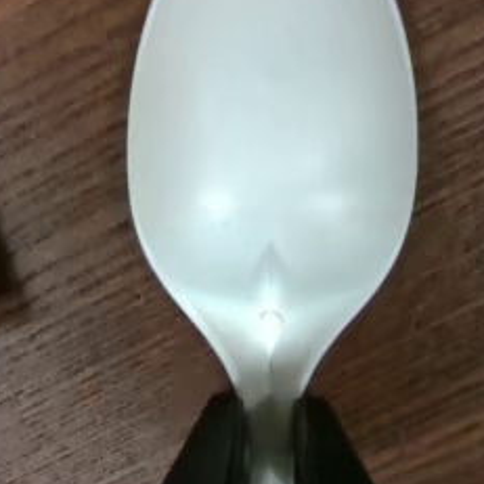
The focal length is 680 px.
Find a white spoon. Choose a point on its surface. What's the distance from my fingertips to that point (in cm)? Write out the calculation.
Where the fingertips would meet: pixel (267, 427), depth ≈ 9.5 cm
White spoon: pixel (271, 158), depth ≈ 8.6 cm
Ahead = object depth − fingertip depth = 8.6 − 9.5 = -0.9 cm
Right of the fingertips ≈ 0.1 cm
Down from the fingertips ≈ -3.7 cm
Distance = √(ahead² + right² + down²) = √((-0.9)² + 0.1² + (-3.7)²) = 3.8 cm
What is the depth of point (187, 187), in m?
0.086
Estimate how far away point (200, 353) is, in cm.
9.6
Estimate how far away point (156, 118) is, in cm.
8.6
